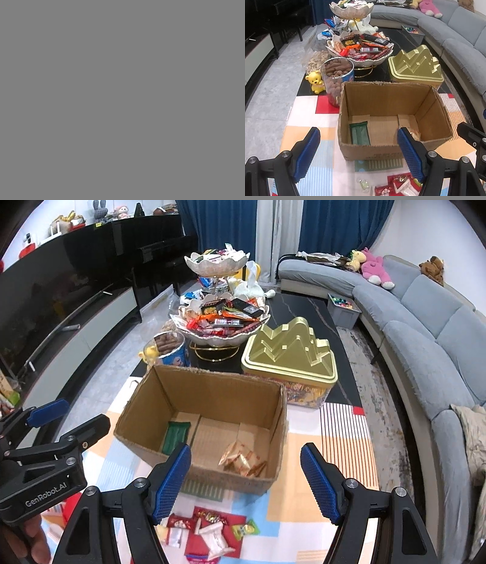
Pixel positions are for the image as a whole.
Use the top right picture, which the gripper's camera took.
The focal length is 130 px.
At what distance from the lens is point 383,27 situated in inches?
65.43

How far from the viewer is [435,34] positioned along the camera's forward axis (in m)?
1.161

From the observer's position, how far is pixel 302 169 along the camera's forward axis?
0.217 feet

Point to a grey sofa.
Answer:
(473,38)

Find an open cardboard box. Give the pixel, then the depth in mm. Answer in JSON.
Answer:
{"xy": [393, 98], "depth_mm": 327}

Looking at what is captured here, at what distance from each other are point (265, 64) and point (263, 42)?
0.379 metres

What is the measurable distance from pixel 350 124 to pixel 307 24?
255.0 cm

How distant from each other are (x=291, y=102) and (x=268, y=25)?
3.564ft

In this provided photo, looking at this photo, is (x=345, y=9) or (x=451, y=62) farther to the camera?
(x=451, y=62)

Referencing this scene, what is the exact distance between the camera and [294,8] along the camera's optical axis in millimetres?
1318

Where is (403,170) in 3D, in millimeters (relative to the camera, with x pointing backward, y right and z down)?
(-298, 108, 200)

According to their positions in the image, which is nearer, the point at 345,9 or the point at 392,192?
the point at 392,192

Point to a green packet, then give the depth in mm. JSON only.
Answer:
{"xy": [359, 133], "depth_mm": 340}

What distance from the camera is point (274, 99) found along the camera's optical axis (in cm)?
91.8

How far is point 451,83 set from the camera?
3.743 ft

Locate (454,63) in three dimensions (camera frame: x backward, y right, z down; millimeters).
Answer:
(-970, 871, -323)

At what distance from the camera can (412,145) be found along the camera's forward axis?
86 millimetres

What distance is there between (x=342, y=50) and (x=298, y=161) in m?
0.445

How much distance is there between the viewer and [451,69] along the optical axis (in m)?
1.042

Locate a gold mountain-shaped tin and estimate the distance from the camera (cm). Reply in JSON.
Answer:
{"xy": [416, 68], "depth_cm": 37.5}

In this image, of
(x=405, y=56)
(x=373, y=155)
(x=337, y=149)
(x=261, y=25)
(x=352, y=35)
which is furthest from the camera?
(x=261, y=25)
